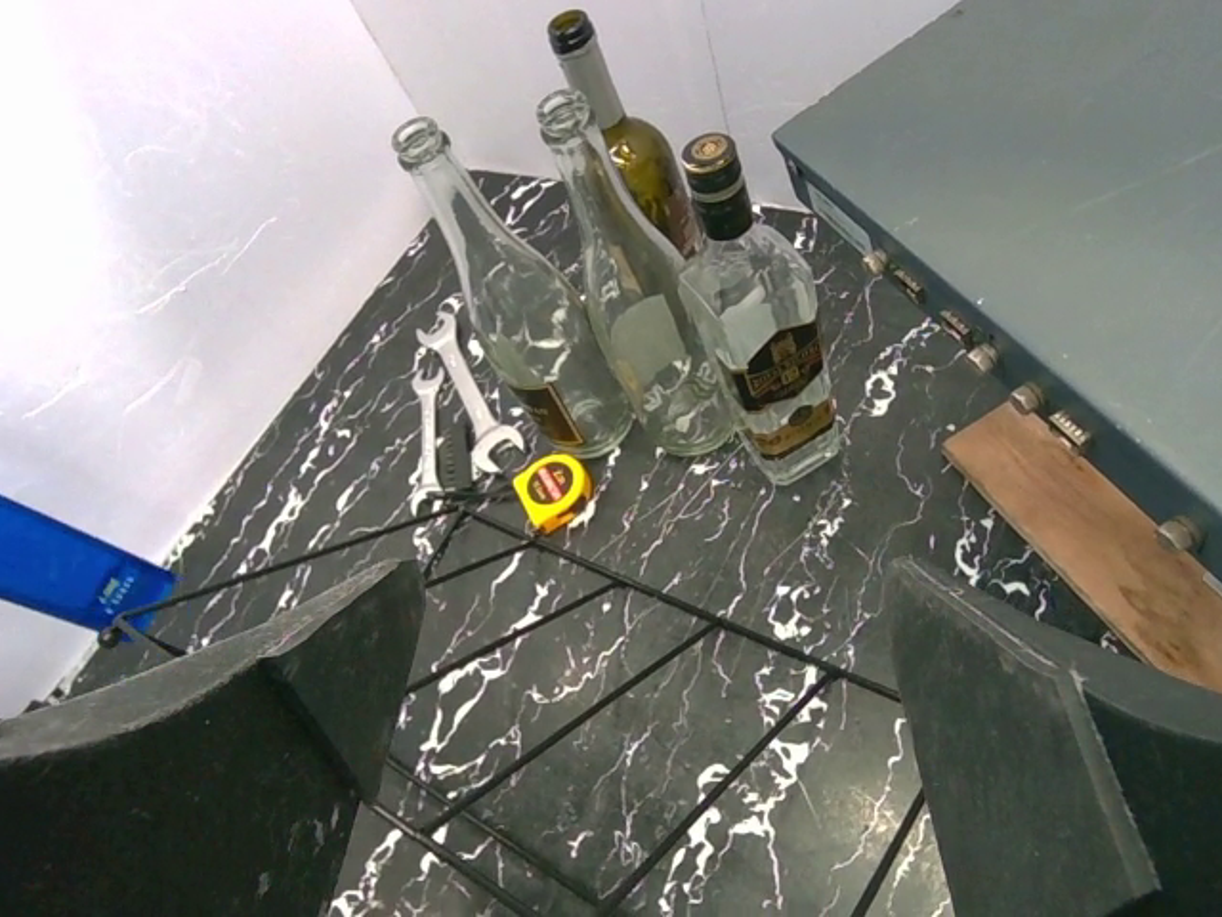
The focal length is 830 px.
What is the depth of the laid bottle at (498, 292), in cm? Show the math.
Real span ≈ 6.4 cm
Opposite edges: (467, 310), (549, 263)
Apparent span = √((549 - 467)² + (310 - 263)²) = 95 px
Depth = focal length · real span / apparent span = 830 · 6.4 / 95 = 55.9 cm
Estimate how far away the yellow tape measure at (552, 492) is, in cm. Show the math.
Real span ≈ 5.9 cm
Opposite edges: (523, 507), (588, 474)
Apparent span = √((588 - 523)² + (507 - 474)²) = 73 px
Depth = focal length · real span / apparent span = 830 · 5.9 / 73 = 67.1 cm
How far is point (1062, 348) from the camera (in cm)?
27.6
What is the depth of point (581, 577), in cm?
63.8
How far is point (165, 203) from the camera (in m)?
0.751
